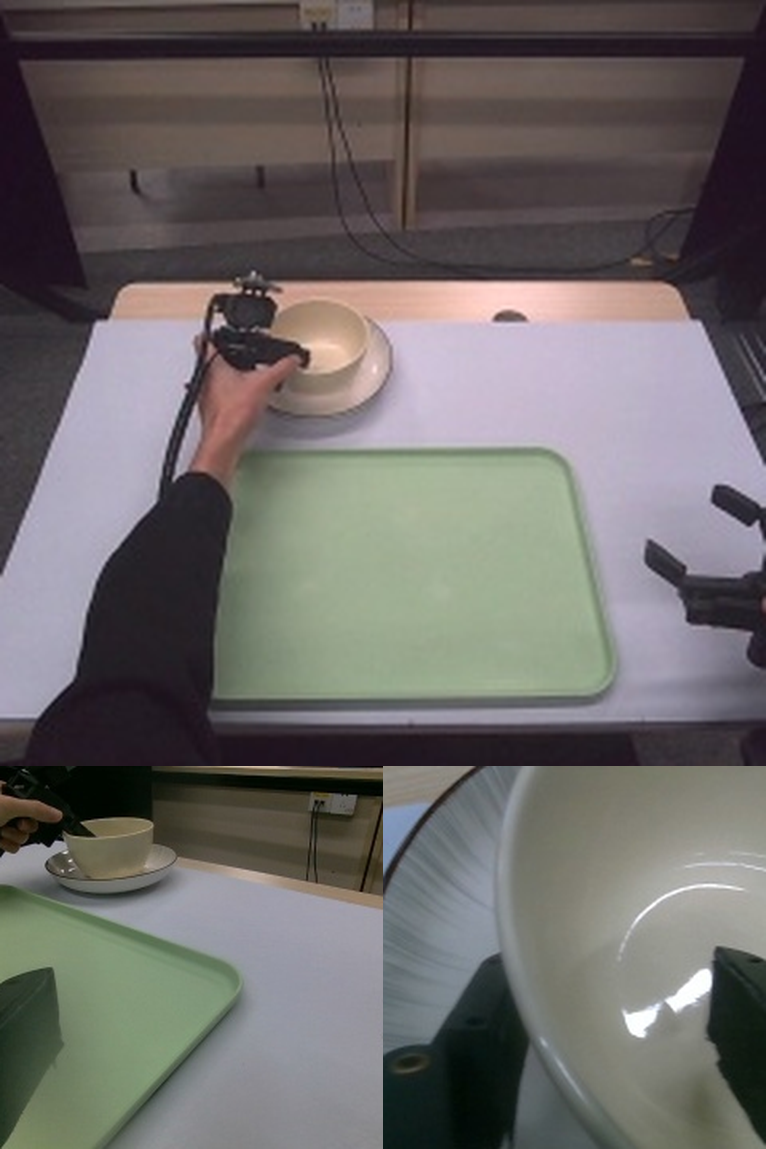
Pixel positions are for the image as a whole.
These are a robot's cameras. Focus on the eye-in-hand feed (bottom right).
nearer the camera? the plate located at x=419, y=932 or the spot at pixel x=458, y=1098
the spot at pixel x=458, y=1098
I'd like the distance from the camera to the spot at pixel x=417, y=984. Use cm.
11.4 centimetres
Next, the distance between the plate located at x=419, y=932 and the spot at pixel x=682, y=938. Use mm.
77 millimetres
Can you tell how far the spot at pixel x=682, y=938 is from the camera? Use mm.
140 millimetres
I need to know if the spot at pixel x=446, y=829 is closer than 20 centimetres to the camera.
yes
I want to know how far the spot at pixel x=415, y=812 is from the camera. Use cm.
15.8 centimetres
